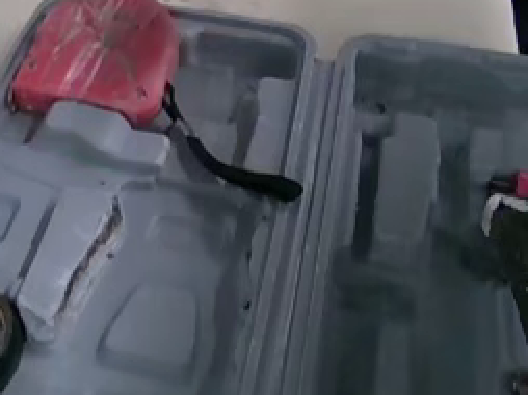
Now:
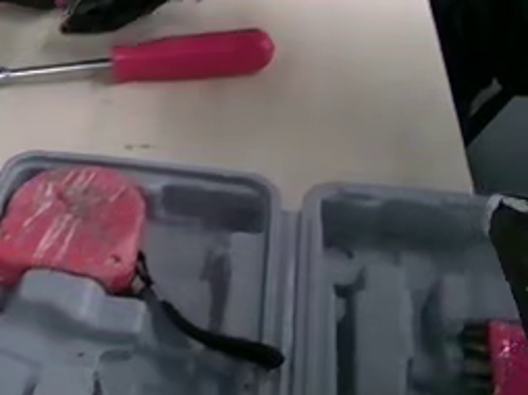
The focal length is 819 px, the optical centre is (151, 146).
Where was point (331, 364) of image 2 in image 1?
[351, 204]
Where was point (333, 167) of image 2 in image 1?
[374, 28]
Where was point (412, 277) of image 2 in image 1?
[444, 129]
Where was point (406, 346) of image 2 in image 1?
[430, 192]
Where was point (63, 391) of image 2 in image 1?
[82, 212]
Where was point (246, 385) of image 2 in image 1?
[263, 217]
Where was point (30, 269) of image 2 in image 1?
[57, 100]
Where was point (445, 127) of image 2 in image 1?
out of view
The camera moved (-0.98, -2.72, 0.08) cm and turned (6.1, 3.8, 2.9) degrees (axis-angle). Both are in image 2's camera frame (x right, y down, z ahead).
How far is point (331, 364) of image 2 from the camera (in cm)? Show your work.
Same point in image 1: (351, 204)
Lens distortion: small
Without the rotation = (351, 204) rotated by (-6.1, -3.8, -2.9) degrees = (301, 282)
Shift in y = 282 - 364 = -82 px
Pixels from centre = 282 - 146 = 136 px
Depth = (focal length · move down - pixels from centre · move ahead) / shift = (819 · (-2.72) - 136 · 0.08) / (-82) = (-2227.68 - 10.88) / (-82) = -2238.56 / (-82) = 27.3 cm
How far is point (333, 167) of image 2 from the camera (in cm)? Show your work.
Same point in image 1: (374, 28)
Lens distortion: small
Without the rotation = (374, 28) rotated by (-6.1, -3.8, -2.9) degrees = (311, 108)
Shift in y = 108 - 167 = -59 px
Pixels from centre = 108 - 146 = -38 px
Depth = (focal length · move down - pixels from centre · move ahead) / shift = (819 · (-2.72) - (-38) · 0.08) / (-59) = (-2227.68 - (-3.04)) / (-59) = -2224.64 / (-59) = 37.7 cm
